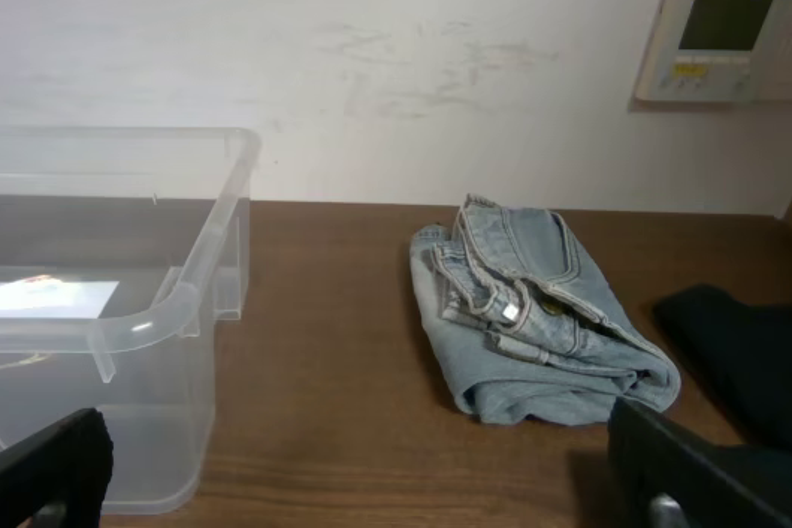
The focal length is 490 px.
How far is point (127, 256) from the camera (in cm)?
46.1
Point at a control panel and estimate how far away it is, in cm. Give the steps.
Position in the image: (731, 45)
Edge pixels: (649, 45), (776, 45)
Apparent span = 776 − 649 = 127 px
Real span ≈ 14.0 cm
Distance from the camera = focal length × real span / apparent span = 490 × 14.0 / 127 = 54.0 cm
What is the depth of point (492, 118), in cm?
58.7
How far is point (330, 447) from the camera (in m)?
0.295
